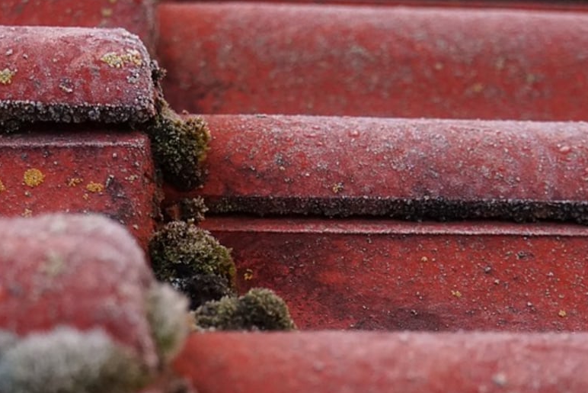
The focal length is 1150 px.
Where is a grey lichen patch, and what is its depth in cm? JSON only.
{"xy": [65, 371], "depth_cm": 27.4}
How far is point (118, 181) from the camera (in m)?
0.387
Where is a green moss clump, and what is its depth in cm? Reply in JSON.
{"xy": [247, 313], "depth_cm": 35.3}
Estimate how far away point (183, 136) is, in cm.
40.7
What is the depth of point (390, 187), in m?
0.420
